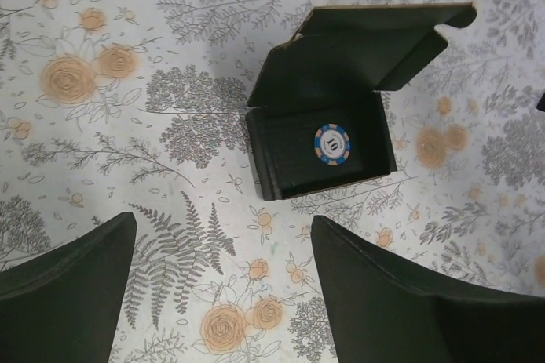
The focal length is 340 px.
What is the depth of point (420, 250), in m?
0.351
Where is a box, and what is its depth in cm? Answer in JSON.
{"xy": [359, 49], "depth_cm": 24.0}
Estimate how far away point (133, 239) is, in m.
0.147
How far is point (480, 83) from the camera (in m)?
0.401
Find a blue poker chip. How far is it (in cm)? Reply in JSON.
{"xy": [331, 137], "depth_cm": 32.4}
